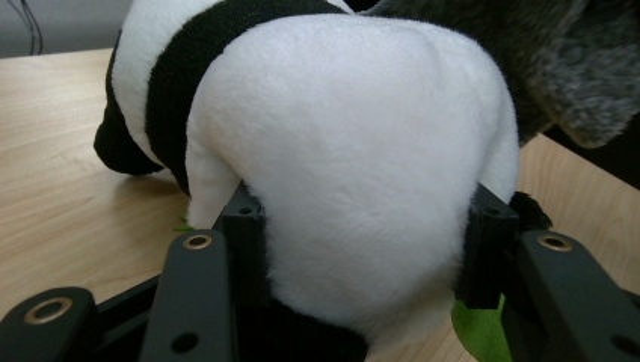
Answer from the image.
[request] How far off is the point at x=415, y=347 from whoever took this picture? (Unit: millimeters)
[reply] approx. 189 mm
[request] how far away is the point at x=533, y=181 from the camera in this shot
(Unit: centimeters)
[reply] approx. 35.4 cm
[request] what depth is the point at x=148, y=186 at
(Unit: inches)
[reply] approx. 8.8 in
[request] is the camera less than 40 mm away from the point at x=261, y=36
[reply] no
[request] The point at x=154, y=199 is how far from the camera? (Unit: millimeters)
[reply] approx. 216 mm
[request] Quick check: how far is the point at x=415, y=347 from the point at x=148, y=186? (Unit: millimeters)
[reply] approx. 199 mm
